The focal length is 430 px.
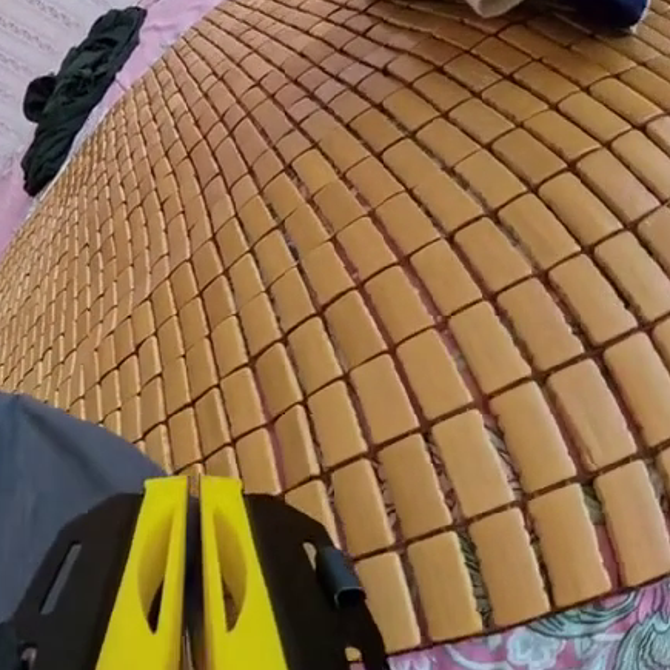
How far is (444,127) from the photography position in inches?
9.76

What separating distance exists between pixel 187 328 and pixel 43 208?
62.4cm

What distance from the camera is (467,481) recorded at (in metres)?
0.159

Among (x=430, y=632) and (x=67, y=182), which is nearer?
(x=430, y=632)

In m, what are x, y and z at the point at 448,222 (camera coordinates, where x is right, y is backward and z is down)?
(0.057, -0.218, -0.056)

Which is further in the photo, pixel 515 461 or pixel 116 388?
pixel 116 388

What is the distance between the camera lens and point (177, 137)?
0.441 m

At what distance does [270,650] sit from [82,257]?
514 mm

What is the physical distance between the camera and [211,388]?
251 mm

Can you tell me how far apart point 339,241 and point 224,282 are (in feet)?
0.280

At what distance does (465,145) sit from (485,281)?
0.088 meters

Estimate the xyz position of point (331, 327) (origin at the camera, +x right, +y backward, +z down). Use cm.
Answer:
(-0.1, -22.3, -0.4)

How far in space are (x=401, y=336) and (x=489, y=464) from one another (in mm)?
68

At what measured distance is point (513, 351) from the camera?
17.5 centimetres

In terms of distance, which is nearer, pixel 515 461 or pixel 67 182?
pixel 515 461

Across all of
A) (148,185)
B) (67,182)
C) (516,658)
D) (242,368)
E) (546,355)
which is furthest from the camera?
(67,182)

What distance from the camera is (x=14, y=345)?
1.604 feet

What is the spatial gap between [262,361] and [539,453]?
145 mm

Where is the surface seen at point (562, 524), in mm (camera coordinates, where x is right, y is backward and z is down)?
(84, -137, 57)

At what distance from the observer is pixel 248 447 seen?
216mm

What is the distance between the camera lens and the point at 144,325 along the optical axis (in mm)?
320

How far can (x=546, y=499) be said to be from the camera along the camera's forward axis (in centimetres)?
14.4

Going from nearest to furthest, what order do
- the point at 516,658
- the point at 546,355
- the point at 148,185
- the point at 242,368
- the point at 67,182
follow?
the point at 516,658 → the point at 546,355 → the point at 242,368 → the point at 148,185 → the point at 67,182
